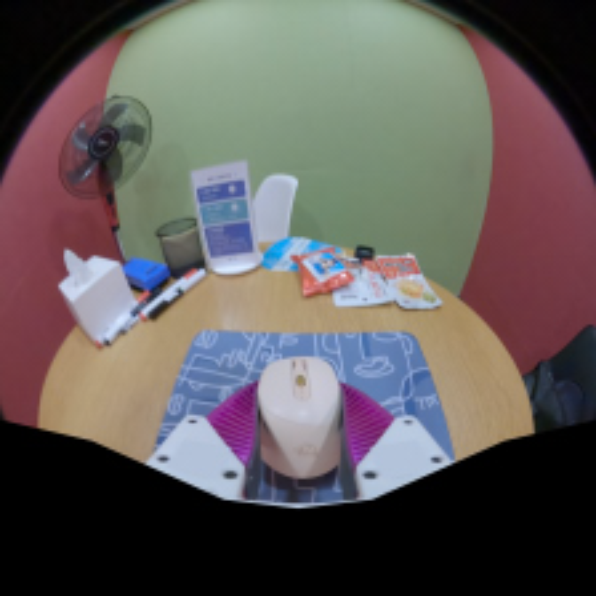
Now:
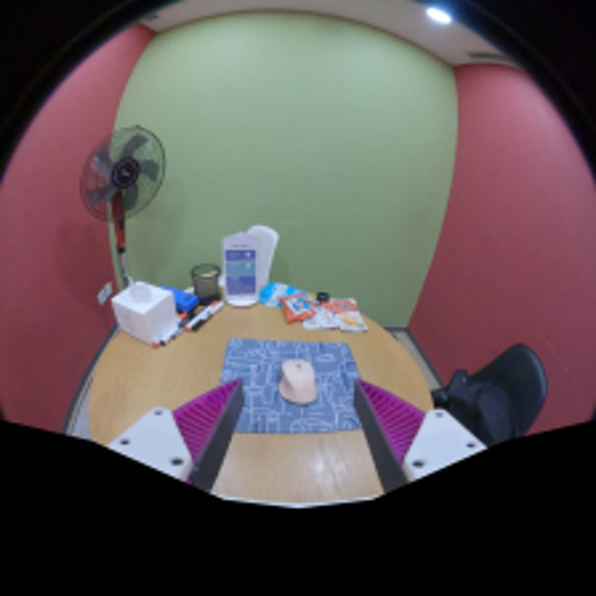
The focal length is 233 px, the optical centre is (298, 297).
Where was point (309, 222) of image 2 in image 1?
[339, 169]
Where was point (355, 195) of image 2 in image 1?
[390, 136]
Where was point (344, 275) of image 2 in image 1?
[388, 233]
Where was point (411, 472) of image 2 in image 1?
on the gripper
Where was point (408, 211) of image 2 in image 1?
[454, 157]
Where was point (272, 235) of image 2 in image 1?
[290, 183]
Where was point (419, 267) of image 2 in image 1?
[471, 224]
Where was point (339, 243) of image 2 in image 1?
[378, 194]
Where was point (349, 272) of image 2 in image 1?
[394, 230]
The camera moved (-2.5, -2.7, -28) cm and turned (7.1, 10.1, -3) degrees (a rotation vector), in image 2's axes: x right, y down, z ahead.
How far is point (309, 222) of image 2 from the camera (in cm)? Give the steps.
In image 1: (339, 169)
Lens distortion: too large to triangulate
Estimated depth ≈ 137.2 cm
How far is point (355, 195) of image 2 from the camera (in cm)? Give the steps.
In image 1: (390, 136)
Lens distortion: too large to triangulate
Estimated depth ≈ 130.8 cm
